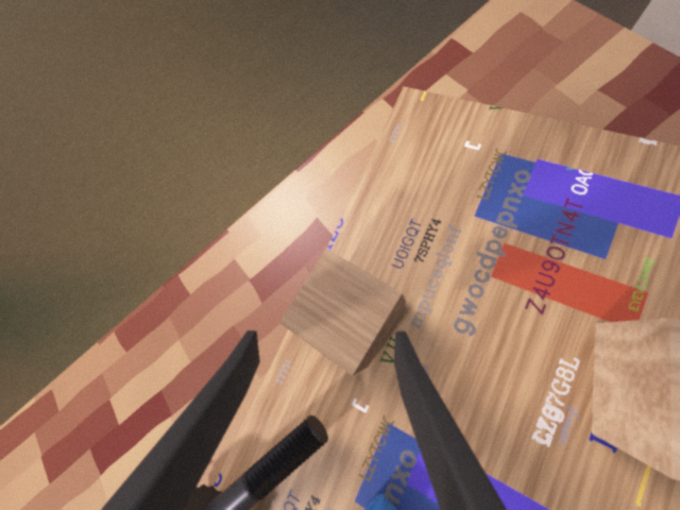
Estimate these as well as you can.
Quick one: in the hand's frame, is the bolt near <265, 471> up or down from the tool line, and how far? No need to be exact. 67 mm down
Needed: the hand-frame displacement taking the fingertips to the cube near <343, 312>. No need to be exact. 8 mm right; 11 mm up; 13 mm forward
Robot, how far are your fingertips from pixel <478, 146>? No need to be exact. 154 mm
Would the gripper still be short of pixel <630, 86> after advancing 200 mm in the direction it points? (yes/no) no
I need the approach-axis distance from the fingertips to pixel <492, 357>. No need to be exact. 24 mm
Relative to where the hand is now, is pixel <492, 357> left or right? right
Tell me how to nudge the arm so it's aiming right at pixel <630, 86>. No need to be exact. 174 mm right; 118 mm up
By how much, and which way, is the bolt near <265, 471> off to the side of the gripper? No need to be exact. 31 mm left
